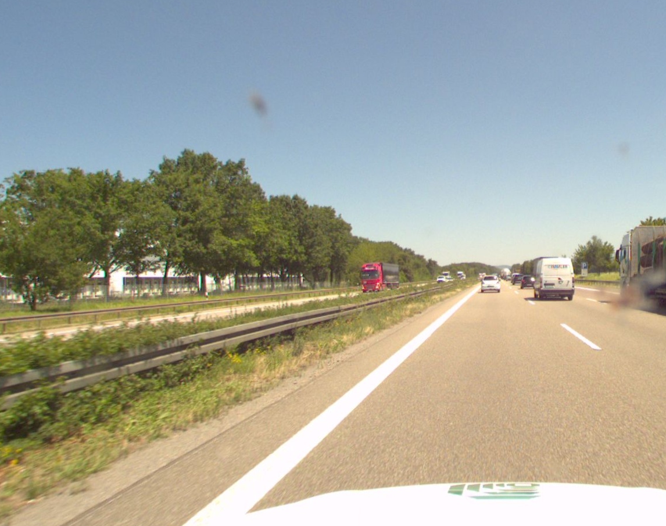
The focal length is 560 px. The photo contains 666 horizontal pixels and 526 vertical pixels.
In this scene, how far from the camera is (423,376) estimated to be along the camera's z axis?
860 centimetres

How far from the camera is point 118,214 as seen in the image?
220 ft

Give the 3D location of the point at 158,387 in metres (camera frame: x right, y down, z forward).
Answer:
(-1.98, 1.51, 7.73)

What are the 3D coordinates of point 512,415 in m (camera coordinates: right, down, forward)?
(1.91, 1.60, 5.70)

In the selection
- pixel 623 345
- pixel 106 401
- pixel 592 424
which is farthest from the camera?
pixel 623 345

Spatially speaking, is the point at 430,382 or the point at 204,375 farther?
the point at 204,375

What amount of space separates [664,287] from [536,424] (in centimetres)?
2106

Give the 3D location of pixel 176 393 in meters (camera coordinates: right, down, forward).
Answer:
(-1.79, 1.61, 7.79)

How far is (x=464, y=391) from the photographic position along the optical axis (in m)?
7.24

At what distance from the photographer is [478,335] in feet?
45.7

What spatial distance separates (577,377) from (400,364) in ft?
10.5

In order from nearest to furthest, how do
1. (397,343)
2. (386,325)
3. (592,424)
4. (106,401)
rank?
(592,424)
(106,401)
(397,343)
(386,325)

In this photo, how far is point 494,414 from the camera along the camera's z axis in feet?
19.4

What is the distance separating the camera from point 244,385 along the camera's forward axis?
27.3 ft

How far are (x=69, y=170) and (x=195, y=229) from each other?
1623 cm

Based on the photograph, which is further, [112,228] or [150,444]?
[112,228]

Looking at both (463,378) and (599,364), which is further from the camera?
(599,364)

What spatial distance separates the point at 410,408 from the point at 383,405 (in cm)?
39

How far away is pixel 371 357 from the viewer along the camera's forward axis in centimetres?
1087

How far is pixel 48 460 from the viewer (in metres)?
5.64

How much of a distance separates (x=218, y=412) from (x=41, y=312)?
42.2 feet

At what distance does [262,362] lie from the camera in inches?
396

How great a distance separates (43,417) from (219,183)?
254 ft
